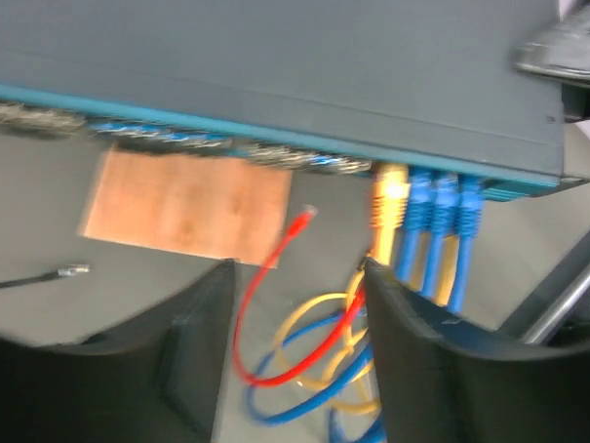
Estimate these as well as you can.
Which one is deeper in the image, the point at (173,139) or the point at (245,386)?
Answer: The point at (245,386) is the more distant one.
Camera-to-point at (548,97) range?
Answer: Close to 7.7 in.
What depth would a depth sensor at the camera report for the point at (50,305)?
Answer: 16.4 in or so.
